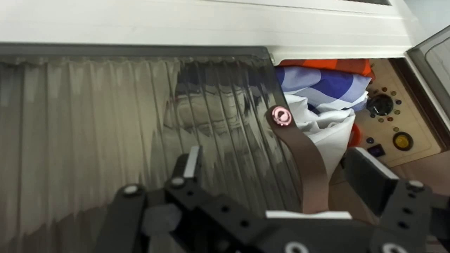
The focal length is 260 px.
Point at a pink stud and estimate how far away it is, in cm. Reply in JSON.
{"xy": [282, 116], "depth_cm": 17.9}
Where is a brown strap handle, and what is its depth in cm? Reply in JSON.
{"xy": [313, 168], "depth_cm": 16.9}
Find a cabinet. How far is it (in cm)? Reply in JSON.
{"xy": [158, 23], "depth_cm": 18.4}
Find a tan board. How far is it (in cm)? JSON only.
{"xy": [422, 121], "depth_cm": 28.2}
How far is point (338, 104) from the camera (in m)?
0.319
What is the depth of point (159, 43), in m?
0.178
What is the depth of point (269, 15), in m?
0.224
